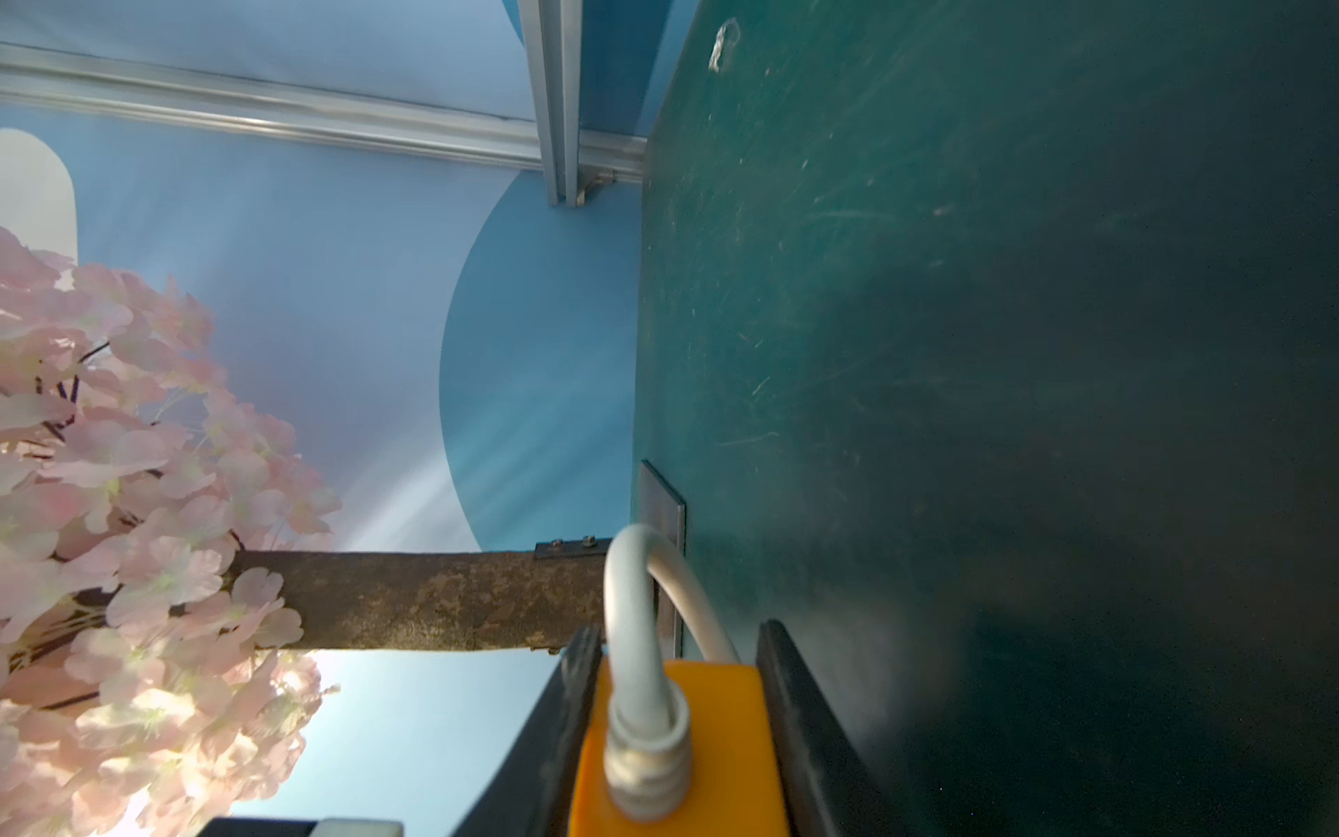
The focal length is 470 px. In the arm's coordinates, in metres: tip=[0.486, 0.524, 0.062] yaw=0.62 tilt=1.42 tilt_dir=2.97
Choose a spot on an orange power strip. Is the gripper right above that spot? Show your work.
Orange power strip: at (730, 733)
Spot straight below the gripper: (863, 655)
Offset right in the picture ≈ 0.023 m (as if seen from straight overhead; perspective puts the point's pixel left of the landing spot)
Offset up in the picture ≈ -0.006 m
Picture right, in the arm's axes = (cos(yaw), sin(yaw)) = (cos(0.62), sin(0.62)) = (0.814, 0.581)
Picture up, in the arm's axes = (-sin(yaw), cos(yaw)) = (-0.581, 0.814)
Move = offset right × picture right + offset up × picture up = 0.023 × (0.814, 0.581) + (-0.006) × (-0.581, 0.814) = (0.022, 0.008) m
Target = tip + move = (0.486, 0.524) + (0.022, 0.008) = (0.508, 0.532) m
Length of the move = √(0.022² + 0.008²) = 0.023 m
Lined up (within 0.02 m)? 0.023 ≥ 0.02, so no
